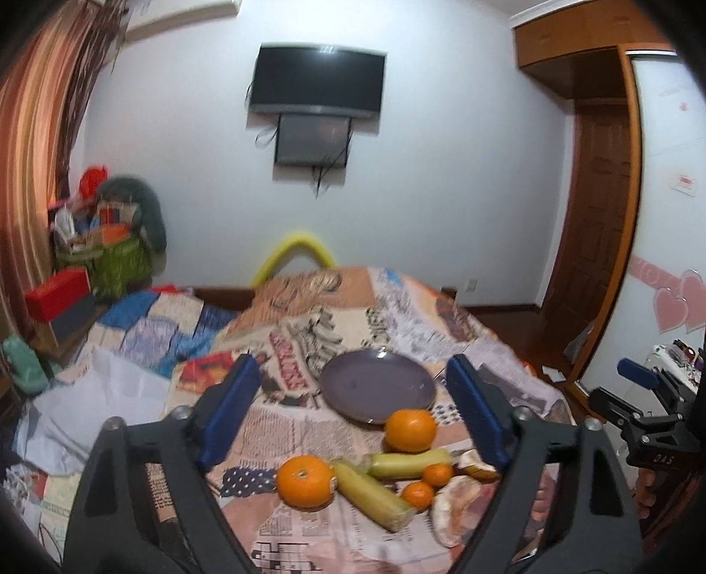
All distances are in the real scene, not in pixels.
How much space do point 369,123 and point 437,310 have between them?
1.185m

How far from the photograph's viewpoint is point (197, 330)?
83.2cm

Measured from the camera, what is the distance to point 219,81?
1100mm

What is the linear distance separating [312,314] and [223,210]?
3.754ft

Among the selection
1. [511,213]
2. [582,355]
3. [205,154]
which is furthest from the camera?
[511,213]

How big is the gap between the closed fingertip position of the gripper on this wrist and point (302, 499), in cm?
20.1

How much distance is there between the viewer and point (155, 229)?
1.254 meters

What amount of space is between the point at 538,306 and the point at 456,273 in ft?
3.417

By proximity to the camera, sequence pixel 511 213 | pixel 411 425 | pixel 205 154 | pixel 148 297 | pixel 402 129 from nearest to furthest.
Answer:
1. pixel 411 425
2. pixel 148 297
3. pixel 205 154
4. pixel 402 129
5. pixel 511 213

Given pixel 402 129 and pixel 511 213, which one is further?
pixel 511 213

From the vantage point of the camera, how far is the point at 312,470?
229 millimetres

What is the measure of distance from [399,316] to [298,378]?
36.6 centimetres

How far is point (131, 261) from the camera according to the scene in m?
1.146

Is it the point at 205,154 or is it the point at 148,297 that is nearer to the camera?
the point at 148,297

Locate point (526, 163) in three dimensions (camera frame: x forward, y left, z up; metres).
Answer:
(1.612, -1.315, 0.927)

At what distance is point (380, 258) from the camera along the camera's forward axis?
1718 millimetres

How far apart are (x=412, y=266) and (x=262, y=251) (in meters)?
0.968

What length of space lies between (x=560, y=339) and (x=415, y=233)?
1.502m

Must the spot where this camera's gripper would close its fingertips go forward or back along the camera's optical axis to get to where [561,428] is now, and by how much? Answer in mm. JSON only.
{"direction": "back", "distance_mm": 69}

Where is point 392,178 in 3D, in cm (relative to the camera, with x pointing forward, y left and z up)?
(152.8, -22.7, 63.5)

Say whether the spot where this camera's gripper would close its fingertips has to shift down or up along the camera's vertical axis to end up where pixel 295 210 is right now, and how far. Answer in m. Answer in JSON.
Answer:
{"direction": "up", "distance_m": 0.465}

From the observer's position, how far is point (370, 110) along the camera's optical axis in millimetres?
1283

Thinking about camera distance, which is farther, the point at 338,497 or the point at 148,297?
the point at 148,297

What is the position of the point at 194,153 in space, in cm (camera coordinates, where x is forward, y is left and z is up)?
(124.7, 92.7, 76.1)

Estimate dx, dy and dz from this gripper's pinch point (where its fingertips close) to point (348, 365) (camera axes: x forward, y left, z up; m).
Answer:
(0.344, 0.010, -0.110)

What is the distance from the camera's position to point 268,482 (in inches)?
9.23

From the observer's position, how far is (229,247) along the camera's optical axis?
1503 millimetres
